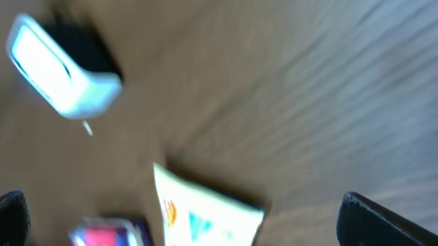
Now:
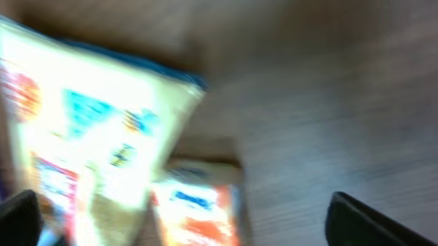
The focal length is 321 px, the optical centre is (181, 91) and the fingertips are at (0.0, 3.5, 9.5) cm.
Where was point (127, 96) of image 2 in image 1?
[222, 217]
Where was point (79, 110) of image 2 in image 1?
[197, 223]
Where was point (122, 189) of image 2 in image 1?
out of view
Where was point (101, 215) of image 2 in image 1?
out of view
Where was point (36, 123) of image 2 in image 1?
[177, 227]
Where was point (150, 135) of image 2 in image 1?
[235, 241]
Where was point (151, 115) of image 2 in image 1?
[235, 229]
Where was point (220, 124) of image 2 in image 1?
[282, 238]
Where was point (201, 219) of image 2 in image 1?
out of view
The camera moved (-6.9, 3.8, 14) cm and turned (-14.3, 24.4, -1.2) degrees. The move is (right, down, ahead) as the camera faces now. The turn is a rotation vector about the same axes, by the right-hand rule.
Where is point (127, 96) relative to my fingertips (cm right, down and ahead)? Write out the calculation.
In image 1: (222, 217)
Lens distortion: small
Corrected for the turn = (222, 217) rotated by (14.3, -24.4, 1.2) degrees = (81, 132)
Parallax in x = 81 - 127 = -46 px
Pixels from centre = 81 - 181 = -100 px
Depth = (focal length * move right - pixels from centre * move ahead) / parallax = (321 * (-6.9) - (-100) * 14) / (-46) = (-2214.9 - (-1400)) / (-46) = -814.9 / (-46) = 17.7 cm
Right of the camera = (x - centre x) * depth / focal length = (127 - 181) * 17.7 / 321 = -3.0 cm
Down from the camera = (y - centre y) * depth / focal length = (96 - 91) * 17.7 / 321 = 0.3 cm
Offset = (right, down, depth) - fingertips = (-3.0, 0.3, 17.7) - (0.0, 3.5, 9.5) = (-3.0, -3.2, 8.2) cm
Between the fingers? no
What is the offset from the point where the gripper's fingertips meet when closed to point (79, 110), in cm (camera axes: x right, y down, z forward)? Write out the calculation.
In image 1: (197, 223)
Lens distortion: small
Corrected for the turn = (197, 223) rotated by (14.3, -24.4, 1.2) degrees = (55, 140)
Parallax in y = 140 - 110 = 30 px
Pixels from centre = 140 - 91 = 49 px
Depth = (focal length * move down - pixels from centre * move ahead) / parallax = (321 * 3.8 - 49 * 14) / 30 = (1219.8 - 686) / 30 = 533.8 / 30 = 17.8 cm
Right of the camera = (x - centre x) * depth / focal length = (79 - 181) * 17.8 / 321 = -5.7 cm
Down from the camera = (y - centre y) * depth / focal length = (110 - 91) * 17.8 / 321 = 1.1 cm
Offset = (right, down, depth) - fingertips = (-5.7, 1.1, 17.8) - (0.0, 3.5, 9.5) = (-5.7, -2.4, 8.3) cm
Between the fingers? no
